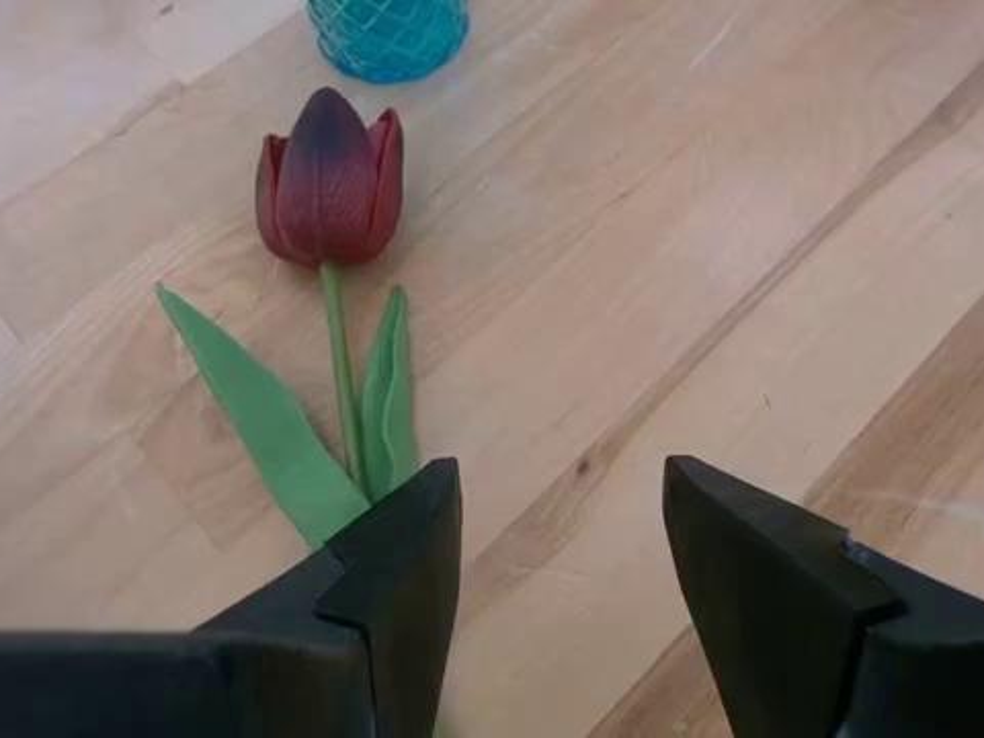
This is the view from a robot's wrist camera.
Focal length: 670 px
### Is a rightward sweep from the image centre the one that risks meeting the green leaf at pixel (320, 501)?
no

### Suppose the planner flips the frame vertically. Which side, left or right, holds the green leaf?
left

